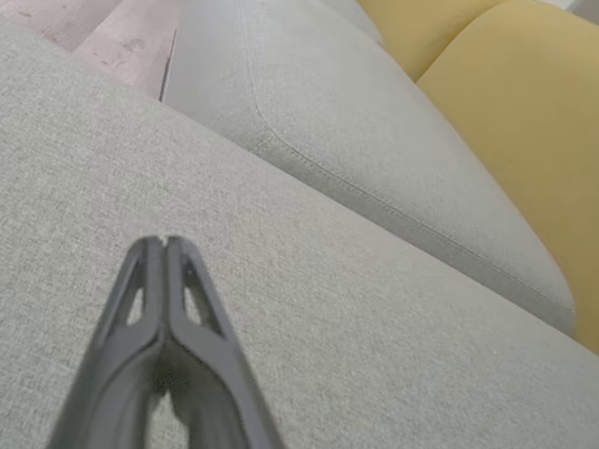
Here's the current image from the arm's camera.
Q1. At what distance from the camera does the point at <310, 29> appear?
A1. The camera sees the point at <310, 29> at a depth of 102.0 centimetres.

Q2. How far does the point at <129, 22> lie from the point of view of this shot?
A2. The camera is separated from the point at <129, 22> by 157.0 centimetres.

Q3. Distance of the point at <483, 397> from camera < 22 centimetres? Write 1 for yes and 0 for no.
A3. 0

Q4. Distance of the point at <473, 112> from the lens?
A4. In this image, the depth of the point at <473, 112> is roughly 139.0 centimetres.

